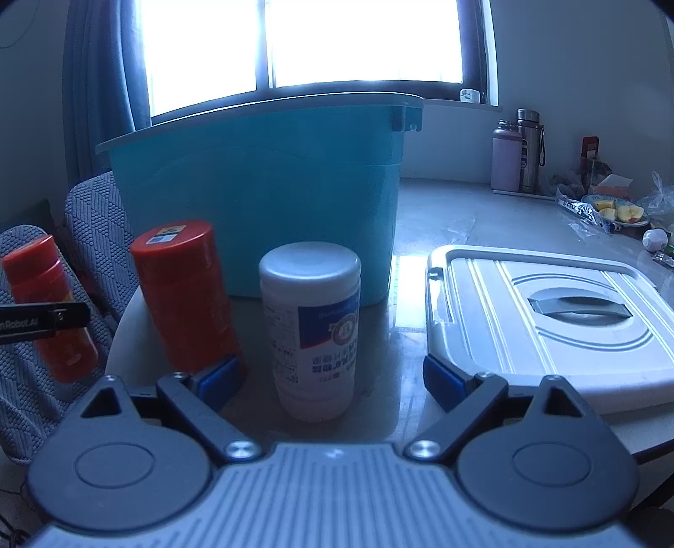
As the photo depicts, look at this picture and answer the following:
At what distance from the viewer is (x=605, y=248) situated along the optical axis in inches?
15.32

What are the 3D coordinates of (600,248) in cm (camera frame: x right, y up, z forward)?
(44.3, 5.9, 38.7)

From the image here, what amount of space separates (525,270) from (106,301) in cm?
81.3

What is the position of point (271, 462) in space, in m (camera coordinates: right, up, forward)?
(-0.012, -0.033, 0.050)

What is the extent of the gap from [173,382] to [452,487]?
76 mm

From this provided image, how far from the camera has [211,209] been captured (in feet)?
0.793

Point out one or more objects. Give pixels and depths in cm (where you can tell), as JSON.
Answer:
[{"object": "teal tub", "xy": [261, 189], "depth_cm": 22.5}, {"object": "bright window", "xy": [303, 43]}, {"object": "pale desk", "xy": [442, 219], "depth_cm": 49.7}, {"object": "white lid", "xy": [546, 312], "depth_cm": 23.3}, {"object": "white bottle", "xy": [314, 328], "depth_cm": 13.7}]

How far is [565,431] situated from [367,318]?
21.2 cm

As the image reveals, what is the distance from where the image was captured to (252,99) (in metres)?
0.912

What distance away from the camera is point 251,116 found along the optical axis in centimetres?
19.1

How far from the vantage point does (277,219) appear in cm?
23.7

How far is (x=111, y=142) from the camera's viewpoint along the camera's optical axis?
21.5 cm

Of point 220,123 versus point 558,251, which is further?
point 558,251

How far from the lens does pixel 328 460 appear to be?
0.052m

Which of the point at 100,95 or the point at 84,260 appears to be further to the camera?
the point at 100,95

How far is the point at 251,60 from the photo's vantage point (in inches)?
33.92

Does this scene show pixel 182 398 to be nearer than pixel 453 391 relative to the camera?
Yes

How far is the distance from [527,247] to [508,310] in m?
0.211
